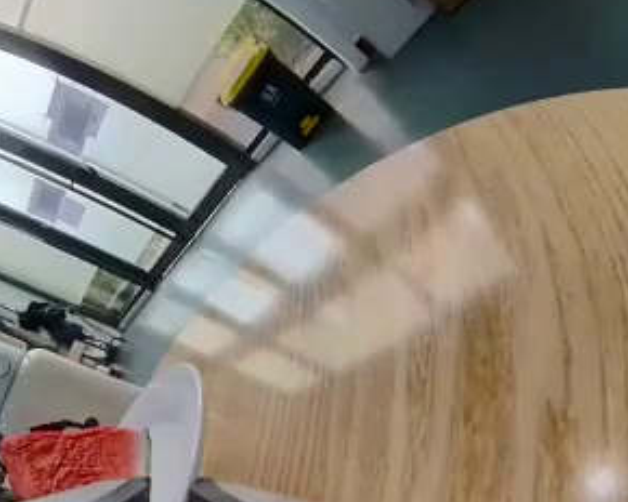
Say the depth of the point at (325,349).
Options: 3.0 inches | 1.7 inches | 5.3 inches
5.3 inches
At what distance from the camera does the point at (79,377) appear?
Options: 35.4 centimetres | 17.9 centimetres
17.9 centimetres
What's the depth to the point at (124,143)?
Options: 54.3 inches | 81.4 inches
81.4 inches
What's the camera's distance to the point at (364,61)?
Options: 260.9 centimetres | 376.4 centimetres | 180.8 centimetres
180.8 centimetres
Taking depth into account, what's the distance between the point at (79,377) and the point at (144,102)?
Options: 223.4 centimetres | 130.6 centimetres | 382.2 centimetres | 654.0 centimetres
223.4 centimetres
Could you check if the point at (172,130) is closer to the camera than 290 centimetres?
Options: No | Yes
Yes
